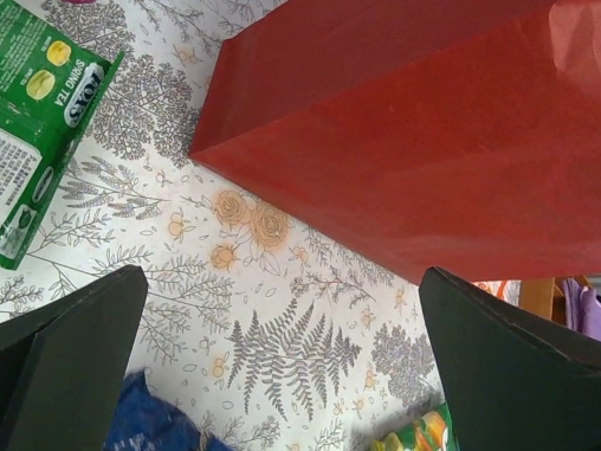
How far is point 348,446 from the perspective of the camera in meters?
0.428

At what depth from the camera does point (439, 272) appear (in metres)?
0.138

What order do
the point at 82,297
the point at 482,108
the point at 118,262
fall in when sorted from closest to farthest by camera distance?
1. the point at 82,297
2. the point at 482,108
3. the point at 118,262

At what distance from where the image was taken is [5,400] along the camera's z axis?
3.02 inches

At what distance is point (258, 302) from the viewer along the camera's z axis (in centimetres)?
37.0

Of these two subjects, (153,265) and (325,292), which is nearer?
(153,265)

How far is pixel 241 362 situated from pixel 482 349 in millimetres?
274

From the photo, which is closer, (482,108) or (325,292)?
(482,108)

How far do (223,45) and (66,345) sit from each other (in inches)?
12.15

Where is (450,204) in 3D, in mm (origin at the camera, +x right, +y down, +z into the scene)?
(98, -14, 302)

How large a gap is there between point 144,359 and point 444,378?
0.738 feet

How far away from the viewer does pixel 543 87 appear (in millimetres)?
187

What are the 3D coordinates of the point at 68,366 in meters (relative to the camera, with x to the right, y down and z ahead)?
(-0.050, 0.030, 0.098)

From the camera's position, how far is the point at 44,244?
10.36 inches

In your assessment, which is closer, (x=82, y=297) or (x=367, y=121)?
(x=82, y=297)

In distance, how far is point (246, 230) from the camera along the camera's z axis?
0.368 m

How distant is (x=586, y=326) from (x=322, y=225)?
53.0 centimetres

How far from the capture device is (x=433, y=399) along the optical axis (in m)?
0.536

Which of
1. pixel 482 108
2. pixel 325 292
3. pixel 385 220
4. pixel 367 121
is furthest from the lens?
pixel 325 292

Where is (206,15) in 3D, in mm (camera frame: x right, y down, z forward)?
(-75, -166, 359)

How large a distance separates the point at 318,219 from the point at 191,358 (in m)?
0.151

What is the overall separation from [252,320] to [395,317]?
0.644 ft

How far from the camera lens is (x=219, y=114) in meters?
0.316
